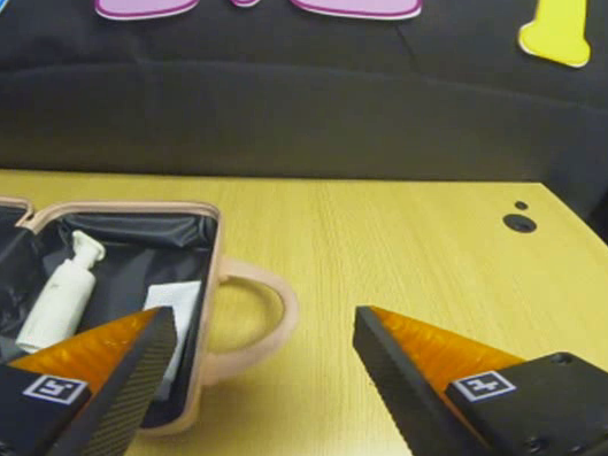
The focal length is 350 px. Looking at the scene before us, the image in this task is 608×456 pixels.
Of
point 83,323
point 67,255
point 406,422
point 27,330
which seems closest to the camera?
point 406,422

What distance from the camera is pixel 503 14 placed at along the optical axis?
0.298 m

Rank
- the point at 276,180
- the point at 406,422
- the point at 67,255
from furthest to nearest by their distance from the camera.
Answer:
the point at 276,180 → the point at 67,255 → the point at 406,422

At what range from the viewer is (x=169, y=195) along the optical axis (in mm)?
470

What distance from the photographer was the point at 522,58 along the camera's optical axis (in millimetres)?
351

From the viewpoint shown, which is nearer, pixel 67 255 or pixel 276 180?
pixel 67 255

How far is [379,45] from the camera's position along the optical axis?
0.346 m

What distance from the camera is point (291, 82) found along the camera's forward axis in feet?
1.251

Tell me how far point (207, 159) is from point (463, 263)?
384 mm

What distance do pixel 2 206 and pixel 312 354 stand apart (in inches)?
16.82

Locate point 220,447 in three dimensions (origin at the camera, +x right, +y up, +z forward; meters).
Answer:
(-0.054, -0.192, 0.203)

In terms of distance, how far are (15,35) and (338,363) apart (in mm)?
575

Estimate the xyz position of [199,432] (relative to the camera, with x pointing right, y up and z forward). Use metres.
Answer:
(-0.071, -0.182, 0.211)

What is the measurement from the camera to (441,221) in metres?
0.468

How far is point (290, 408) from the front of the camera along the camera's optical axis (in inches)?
9.49

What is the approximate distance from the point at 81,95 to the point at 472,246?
573 mm

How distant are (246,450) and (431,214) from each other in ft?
1.350

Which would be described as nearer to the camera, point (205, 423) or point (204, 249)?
point (205, 423)

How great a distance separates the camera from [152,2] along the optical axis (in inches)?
10.68

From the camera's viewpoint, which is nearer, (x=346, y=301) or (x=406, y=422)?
(x=406, y=422)

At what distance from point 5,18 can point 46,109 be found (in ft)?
0.598

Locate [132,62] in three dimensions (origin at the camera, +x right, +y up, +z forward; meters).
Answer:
(-0.199, 0.222, 0.331)

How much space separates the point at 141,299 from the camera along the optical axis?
312 mm
